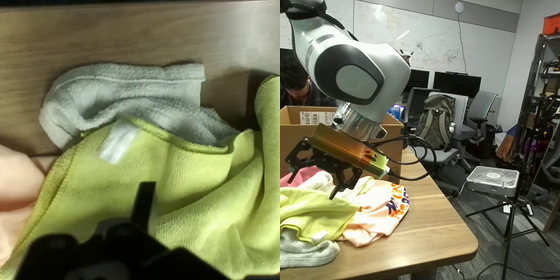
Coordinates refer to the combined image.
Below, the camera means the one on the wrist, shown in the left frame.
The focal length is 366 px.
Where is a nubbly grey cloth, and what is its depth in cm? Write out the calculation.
Pixel: (125, 93)
Edges: (41, 107), (200, 103)
Span in pixels = sqrt((200 - 41)^2 + (107 - 103)^2) = 159 px
Physical span: about 14.0 cm
Depth = focal length * physical span / span in pixels = 366 * 14.0 / 159 = 32.2 cm
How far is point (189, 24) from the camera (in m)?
0.325
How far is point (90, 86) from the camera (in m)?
0.281
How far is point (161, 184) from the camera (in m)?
0.298
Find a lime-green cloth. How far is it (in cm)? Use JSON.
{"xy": [215, 202], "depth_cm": 29.1}
